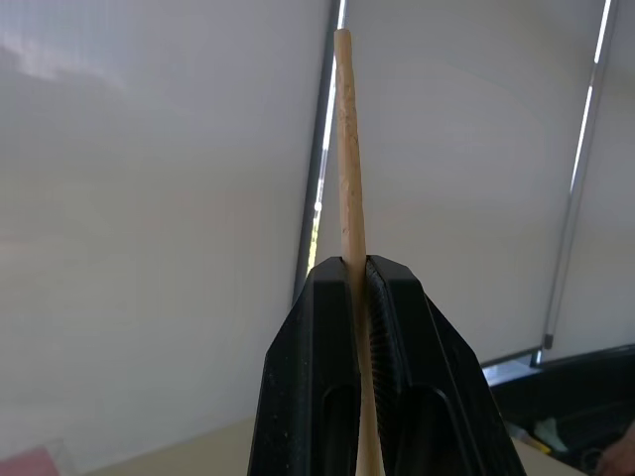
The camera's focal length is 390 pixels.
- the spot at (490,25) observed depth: 0.845 m
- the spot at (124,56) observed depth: 0.480 m
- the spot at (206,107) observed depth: 0.549 m
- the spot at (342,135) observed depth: 0.104 m
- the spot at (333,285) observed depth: 0.075 m
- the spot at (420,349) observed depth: 0.063 m
